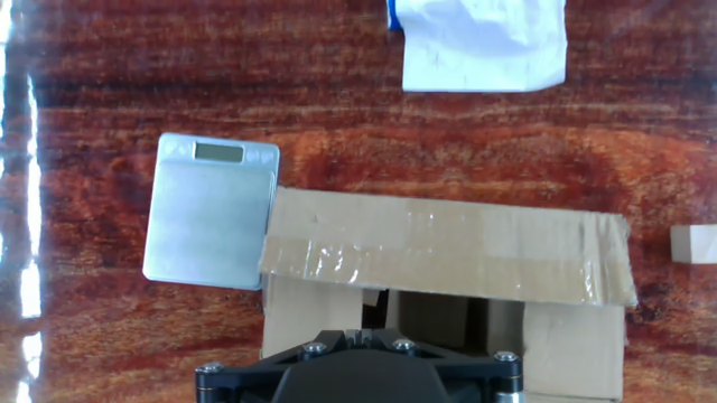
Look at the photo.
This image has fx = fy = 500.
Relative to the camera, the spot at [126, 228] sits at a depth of 45.6 cm.
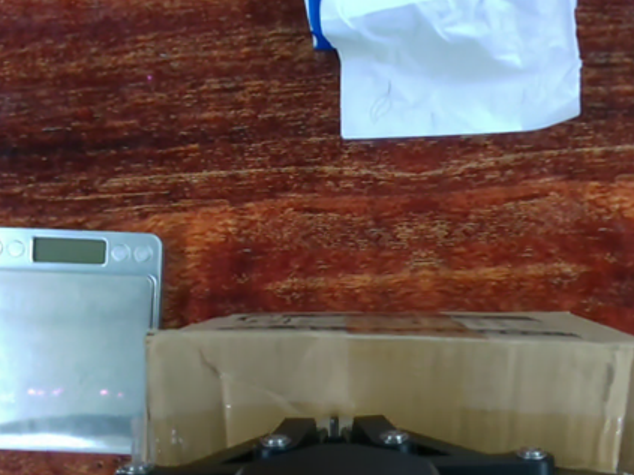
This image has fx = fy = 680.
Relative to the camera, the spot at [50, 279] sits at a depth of 39.5 cm.
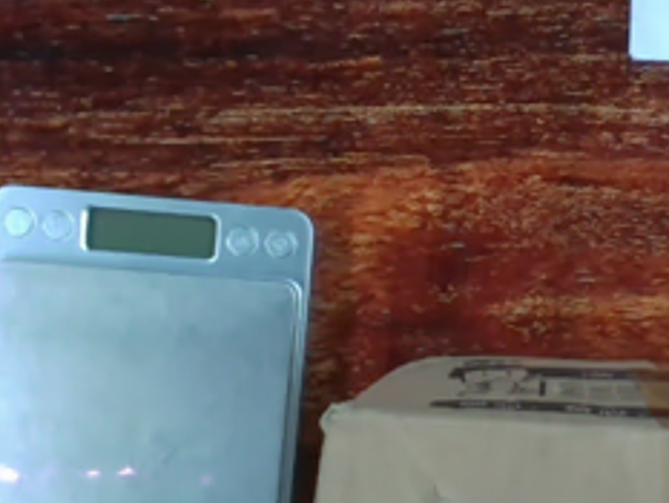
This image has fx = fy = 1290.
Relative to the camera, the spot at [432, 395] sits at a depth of 34.9 cm.
